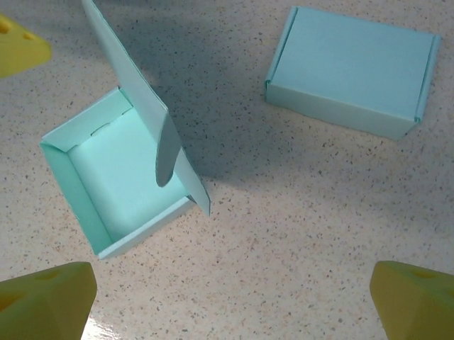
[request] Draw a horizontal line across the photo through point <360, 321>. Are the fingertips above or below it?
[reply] above
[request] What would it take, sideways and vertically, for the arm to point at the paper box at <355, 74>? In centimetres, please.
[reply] right 13, up 4
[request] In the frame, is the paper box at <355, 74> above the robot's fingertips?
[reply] yes
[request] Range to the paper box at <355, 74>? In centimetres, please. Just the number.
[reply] 28
